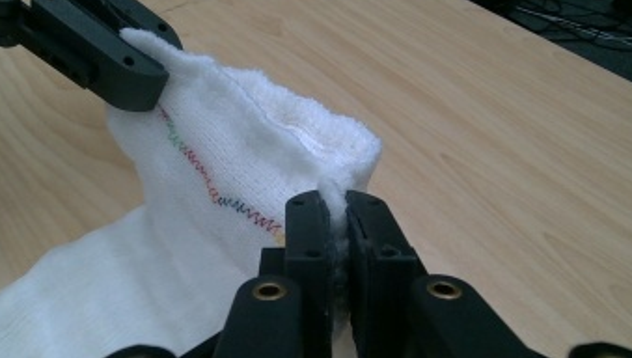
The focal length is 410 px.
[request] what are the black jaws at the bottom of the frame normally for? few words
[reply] gripping and holding objects
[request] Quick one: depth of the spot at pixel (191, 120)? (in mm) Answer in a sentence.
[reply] In this image, the depth of the spot at pixel (191, 120) is roughly 120 mm.
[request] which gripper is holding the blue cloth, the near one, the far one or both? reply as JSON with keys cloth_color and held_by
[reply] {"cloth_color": "white, not blue", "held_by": "both"}
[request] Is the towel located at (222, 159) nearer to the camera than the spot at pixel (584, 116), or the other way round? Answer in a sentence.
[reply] Checking the spot at pixel (584, 116) against the towel located at (222, 159), the one with less depth is the towel located at (222, 159).
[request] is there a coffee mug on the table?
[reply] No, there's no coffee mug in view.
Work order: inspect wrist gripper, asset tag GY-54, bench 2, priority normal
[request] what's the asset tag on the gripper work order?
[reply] The asset tag is GY-54.
